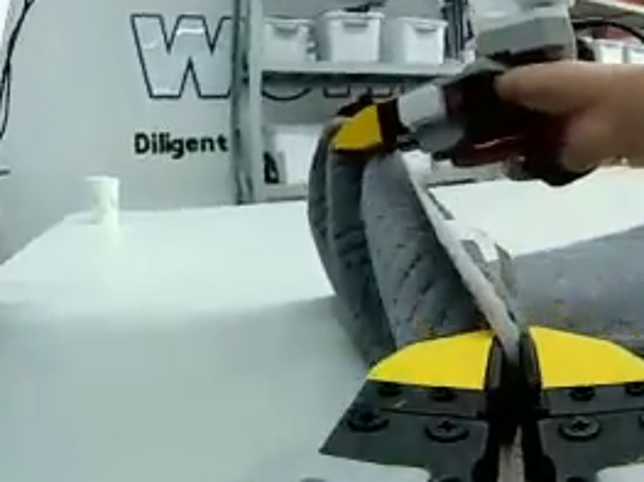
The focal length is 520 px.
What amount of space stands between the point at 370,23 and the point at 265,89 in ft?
2.508

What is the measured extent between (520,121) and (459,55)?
3151 millimetres

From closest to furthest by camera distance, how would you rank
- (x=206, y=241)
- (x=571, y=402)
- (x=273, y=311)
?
(x=571, y=402)
(x=273, y=311)
(x=206, y=241)

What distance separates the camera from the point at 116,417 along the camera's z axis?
0.809 feet

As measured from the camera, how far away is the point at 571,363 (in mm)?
92

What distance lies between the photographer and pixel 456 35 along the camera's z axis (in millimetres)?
3136

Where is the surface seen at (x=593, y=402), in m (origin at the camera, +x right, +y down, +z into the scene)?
(0.043, 0.031, 0.079)

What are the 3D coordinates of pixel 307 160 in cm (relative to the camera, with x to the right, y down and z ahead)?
(-7.3, -38.8, 253.7)

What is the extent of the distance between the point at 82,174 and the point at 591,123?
2688 mm

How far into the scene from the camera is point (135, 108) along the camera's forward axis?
103.01 inches

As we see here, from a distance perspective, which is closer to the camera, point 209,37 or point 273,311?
point 273,311

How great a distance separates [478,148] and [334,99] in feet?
8.891

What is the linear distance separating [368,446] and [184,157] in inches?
110.97

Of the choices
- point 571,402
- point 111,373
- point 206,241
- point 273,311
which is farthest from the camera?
point 206,241

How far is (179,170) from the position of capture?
2762 millimetres

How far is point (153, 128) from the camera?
2674 millimetres

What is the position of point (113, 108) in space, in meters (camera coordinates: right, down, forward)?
(-1.148, -0.600, 2.565)

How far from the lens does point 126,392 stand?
276mm

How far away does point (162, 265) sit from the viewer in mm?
604

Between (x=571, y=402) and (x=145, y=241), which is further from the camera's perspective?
(x=145, y=241)

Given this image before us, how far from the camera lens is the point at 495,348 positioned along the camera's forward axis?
10.4 cm

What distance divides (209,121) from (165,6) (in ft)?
2.214

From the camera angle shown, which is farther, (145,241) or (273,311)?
(145,241)
